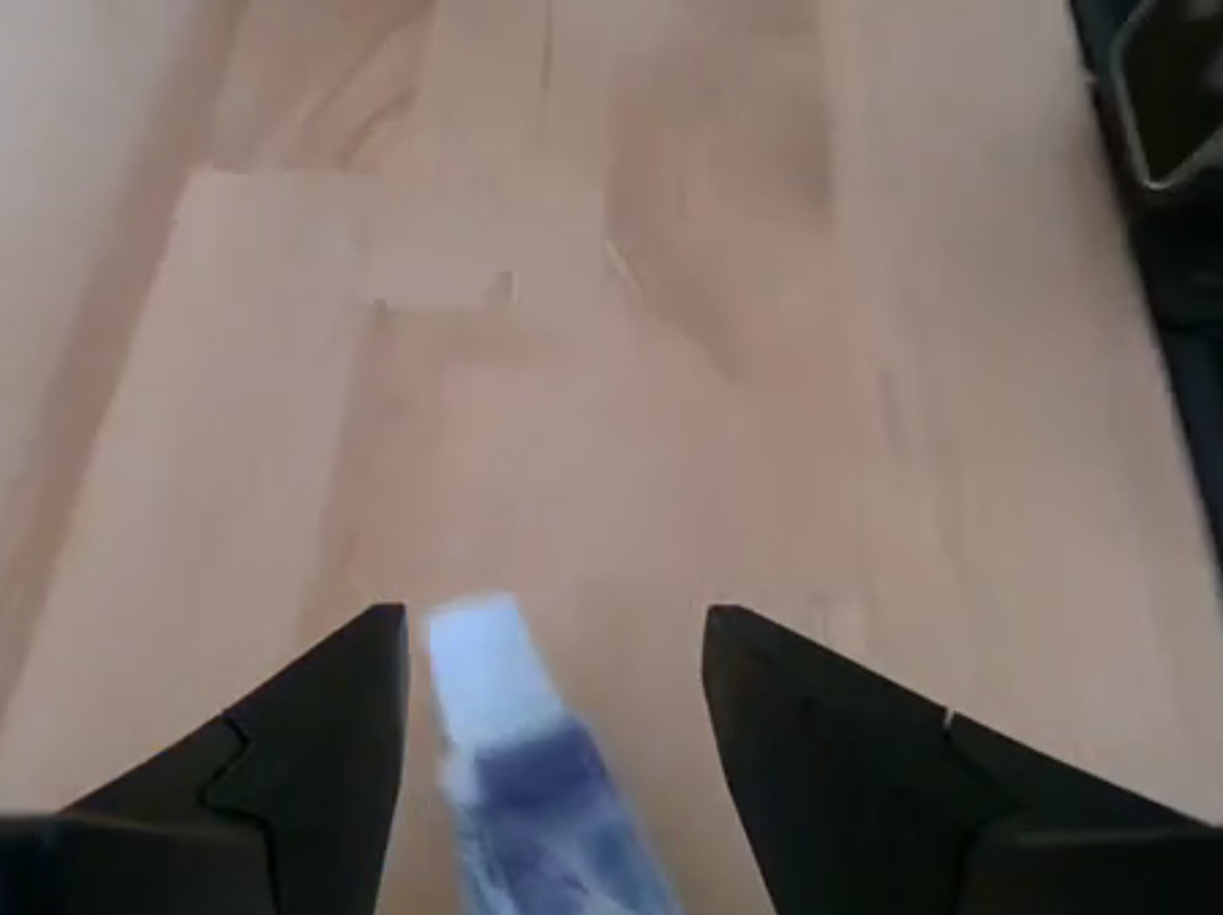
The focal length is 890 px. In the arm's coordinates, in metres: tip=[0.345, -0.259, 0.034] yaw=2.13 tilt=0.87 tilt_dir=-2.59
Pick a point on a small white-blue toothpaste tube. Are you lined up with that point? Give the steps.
Small white-blue toothpaste tube: at (573, 910)
Where the gripper would land, going straight down: (552, 701)
Gap right in the picture: about 0.002 m
Gap up in the picture: about -0.027 m
Picture right, in the arm's axes = (cos(yaw), sin(yaw)) = (cos(2.13), sin(2.13)) = (-0.531, 0.848)
Picture up, in the arm's axes = (-sin(yaw), cos(yaw)) = (-0.848, -0.531)
Move = gap right * picture right + gap up * picture up = 0.002 * (-0.531, 0.848) + (-0.027) * (-0.848, -0.531) = (0.022, 0.016) m
New position = tip + move = (0.345, -0.259) + (0.022, 0.016) = (0.367, -0.243) m
Distance to move = sqrt(0.022^2 + 0.016^2) = 0.027 m
Lined up (within 0.02 m)? 0.027 >= 0.02, so no
